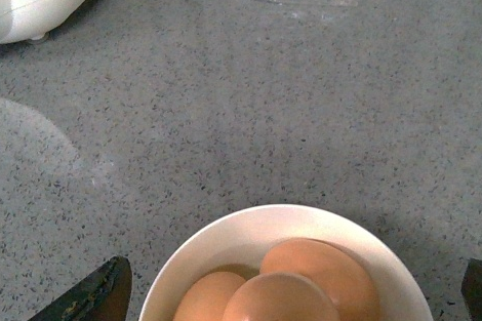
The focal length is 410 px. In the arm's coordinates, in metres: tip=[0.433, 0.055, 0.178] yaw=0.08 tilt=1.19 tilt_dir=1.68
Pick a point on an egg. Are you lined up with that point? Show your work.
Egg: pixel (317, 261)
Going straight down, the gripper lands at: (289, 320)
Error right in the image ~ 0.014 m
Error up in the image ~ 0.037 m
Image right, in the arm's axes = (cos(yaw), sin(yaw)) = (cos(0.08), sin(0.08)) = (0.997, 0.080)
Image up, in the arm's axes = (-sin(yaw), cos(yaw)) = (-0.080, 0.997)
Move = error right * image right + error up * image up = 0.014 * (0.997, 0.080) + 0.037 * (-0.080, 0.997) = (0.011, 0.038) m
Target = tip + move = (0.433, 0.055) + (0.011, 0.038) = (0.444, 0.093) m
Distance to move = sqrt(0.011**2 + 0.038**2) = 0.040 m
Lined up (within 0.02 m)? 0.040 >= 0.02, so no
